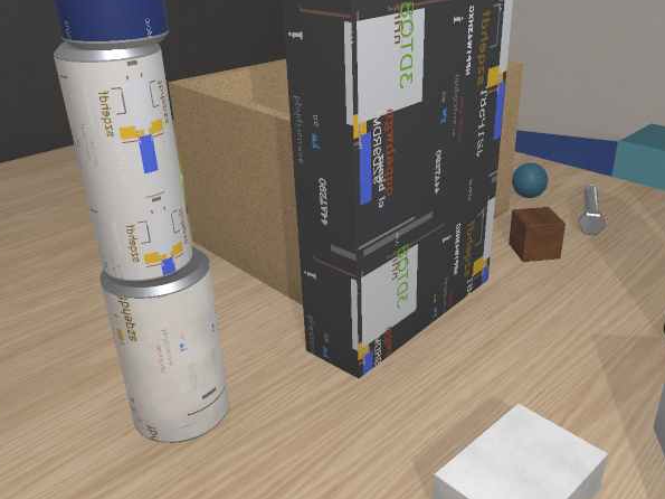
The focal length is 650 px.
Q: Which sits further from the lens, the block at 537,234 or the can at 127,159?
A: the block
Q: the bolt at 591,215 further from lens than the point at 46,55
(Y/N)
A: N
Q: Less than 100 centimetres from the camera: is that where the point at 402,231 is? (Y/N)
A: Y
Q: Estimate how far from the lens the point at 433,389 is.
A: 48.2 centimetres
Q: Is the point at 652,382 farther from the camera than the point at 461,455? (Y/N)
A: Y
Q: Give me the depth of the point at 258,489.
A: 40.8 centimetres
Q: is the point at 325,278 further away than 80 centimetres from cam
(Y/N)
A: N
